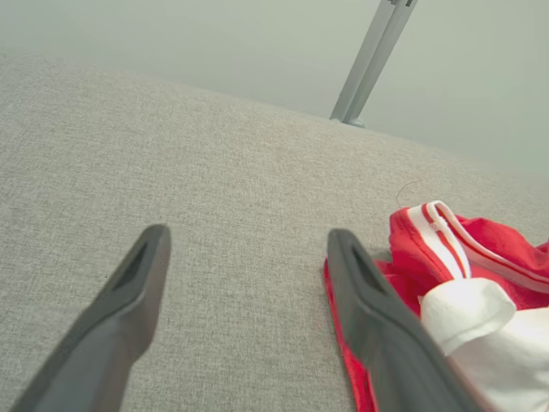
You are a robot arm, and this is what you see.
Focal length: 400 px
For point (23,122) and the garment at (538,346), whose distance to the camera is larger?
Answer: point (23,122)
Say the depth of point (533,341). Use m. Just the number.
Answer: 0.180
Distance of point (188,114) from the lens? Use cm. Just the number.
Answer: 36.6
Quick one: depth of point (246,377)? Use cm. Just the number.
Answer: 19.4
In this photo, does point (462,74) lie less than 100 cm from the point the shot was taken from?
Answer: yes
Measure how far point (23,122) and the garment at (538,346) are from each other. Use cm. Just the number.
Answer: 34.7
